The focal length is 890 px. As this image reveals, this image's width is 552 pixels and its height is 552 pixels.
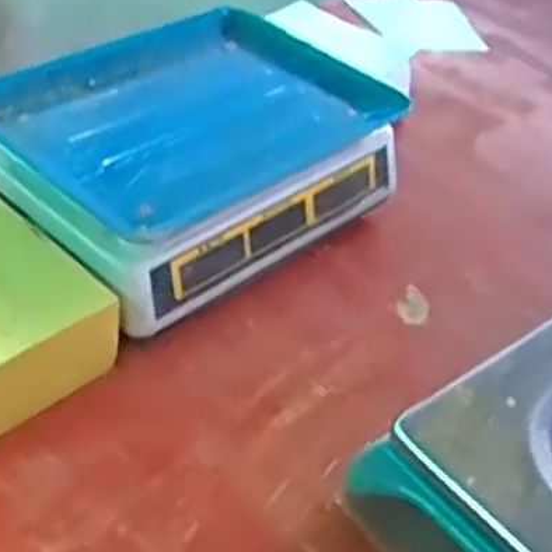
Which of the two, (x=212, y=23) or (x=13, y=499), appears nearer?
(x=13, y=499)

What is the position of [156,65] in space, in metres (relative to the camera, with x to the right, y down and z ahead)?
(-0.106, -0.187, 0.771)

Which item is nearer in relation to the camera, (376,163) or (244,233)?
(244,233)

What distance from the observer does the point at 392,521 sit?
54.1 cm

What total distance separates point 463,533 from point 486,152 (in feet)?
1.573

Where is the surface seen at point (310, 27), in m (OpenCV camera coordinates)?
(0.039, -0.283, 1.000)

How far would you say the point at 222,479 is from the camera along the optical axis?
0.594 m

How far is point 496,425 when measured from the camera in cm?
52.2

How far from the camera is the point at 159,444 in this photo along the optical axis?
1.977 feet

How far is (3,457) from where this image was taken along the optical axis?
0.573 m

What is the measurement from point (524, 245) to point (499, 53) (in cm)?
40.8

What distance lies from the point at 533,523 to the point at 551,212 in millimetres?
445

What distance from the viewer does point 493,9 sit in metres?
1.342

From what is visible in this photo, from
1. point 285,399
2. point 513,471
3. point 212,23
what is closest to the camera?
point 513,471

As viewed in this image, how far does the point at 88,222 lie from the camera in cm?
62.0

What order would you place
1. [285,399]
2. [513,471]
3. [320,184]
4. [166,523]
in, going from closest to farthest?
[513,471] < [166,523] < [285,399] < [320,184]

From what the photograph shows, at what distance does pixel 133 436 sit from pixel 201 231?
15.5 cm

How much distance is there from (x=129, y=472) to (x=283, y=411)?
0.118 meters

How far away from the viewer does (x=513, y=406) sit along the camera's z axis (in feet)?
1.739

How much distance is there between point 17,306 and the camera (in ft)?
1.915

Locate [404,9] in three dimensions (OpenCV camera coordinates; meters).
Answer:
(0.171, -0.356, 1.180)

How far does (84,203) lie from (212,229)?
0.317 feet

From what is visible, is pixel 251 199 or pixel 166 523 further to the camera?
pixel 251 199
